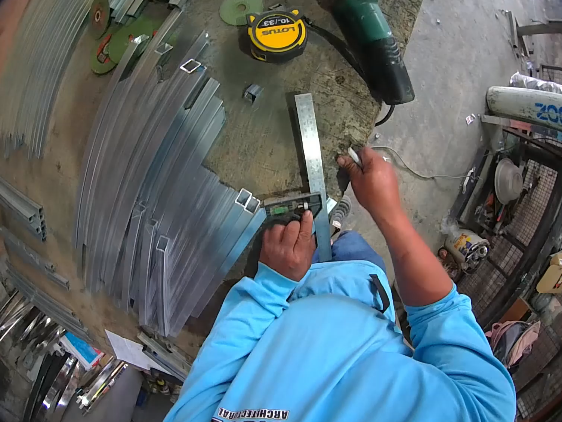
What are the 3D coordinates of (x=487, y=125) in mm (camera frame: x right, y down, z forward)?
(1439, -598, 1033)

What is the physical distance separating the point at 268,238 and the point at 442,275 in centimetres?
30.5

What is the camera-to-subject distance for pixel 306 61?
312mm

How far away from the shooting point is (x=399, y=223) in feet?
1.03

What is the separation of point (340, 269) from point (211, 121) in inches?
16.92

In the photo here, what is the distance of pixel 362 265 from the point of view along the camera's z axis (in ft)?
1.79

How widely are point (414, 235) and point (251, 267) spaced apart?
1.027 feet

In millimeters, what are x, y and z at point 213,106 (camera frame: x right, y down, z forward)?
(-104, -160, 318)

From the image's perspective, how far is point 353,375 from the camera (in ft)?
0.67

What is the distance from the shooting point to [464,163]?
3.683 ft

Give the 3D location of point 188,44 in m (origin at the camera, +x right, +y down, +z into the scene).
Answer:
(-0.157, -0.278, 0.288)

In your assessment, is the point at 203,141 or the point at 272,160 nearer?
the point at 203,141

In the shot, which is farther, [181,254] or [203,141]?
[181,254]

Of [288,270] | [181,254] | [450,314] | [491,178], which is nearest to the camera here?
[450,314]

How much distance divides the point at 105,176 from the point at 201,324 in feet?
1.39

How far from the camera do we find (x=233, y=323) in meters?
0.34

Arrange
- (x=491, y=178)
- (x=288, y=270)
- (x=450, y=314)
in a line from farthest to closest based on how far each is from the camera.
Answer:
(x=491, y=178), (x=288, y=270), (x=450, y=314)

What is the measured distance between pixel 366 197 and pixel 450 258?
1419 mm

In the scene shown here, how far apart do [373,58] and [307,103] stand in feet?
0.44

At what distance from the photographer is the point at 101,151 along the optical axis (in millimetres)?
326

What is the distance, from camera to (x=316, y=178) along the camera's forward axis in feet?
1.20

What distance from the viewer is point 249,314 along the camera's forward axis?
35.3 cm

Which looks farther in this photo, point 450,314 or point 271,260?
point 271,260
